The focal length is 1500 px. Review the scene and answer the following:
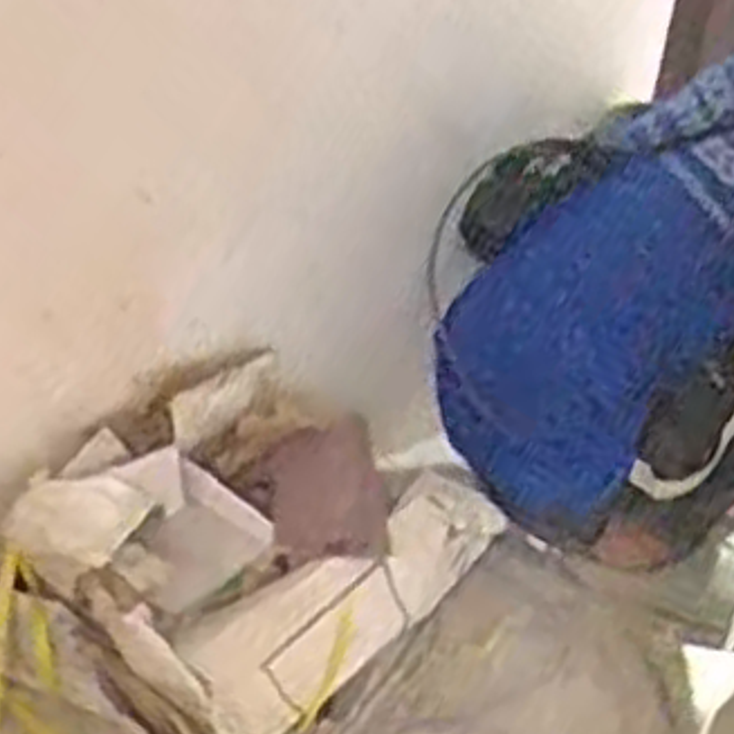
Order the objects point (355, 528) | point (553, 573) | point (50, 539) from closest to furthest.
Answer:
point (50, 539) → point (355, 528) → point (553, 573)

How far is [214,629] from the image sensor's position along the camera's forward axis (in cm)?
130.4

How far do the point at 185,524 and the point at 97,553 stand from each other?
0.507ft

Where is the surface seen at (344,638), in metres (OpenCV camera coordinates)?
(-0.021, 0.250, 1.372)

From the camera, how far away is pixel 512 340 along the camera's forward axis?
61.56 inches

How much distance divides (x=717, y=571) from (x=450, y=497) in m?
0.40

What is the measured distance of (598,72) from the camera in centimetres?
171.8

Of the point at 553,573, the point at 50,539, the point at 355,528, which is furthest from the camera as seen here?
the point at 553,573

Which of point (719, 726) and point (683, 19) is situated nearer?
point (719, 726)

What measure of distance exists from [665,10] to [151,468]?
0.71 m

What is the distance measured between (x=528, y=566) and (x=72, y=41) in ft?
2.37

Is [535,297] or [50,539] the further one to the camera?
[535,297]

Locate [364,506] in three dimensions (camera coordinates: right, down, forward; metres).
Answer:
(-0.002, 0.137, 1.477)

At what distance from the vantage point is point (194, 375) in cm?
142.2

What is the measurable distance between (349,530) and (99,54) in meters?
0.50

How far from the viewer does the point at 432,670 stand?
4.716 feet

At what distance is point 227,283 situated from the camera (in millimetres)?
1721

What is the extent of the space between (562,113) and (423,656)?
708mm

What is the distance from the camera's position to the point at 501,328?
156.4cm

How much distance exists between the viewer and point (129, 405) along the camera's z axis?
4.707ft

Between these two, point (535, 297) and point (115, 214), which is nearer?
point (115, 214)

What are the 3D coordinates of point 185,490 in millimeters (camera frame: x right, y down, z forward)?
(-176, 120, 1465)

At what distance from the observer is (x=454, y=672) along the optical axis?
144.1 centimetres
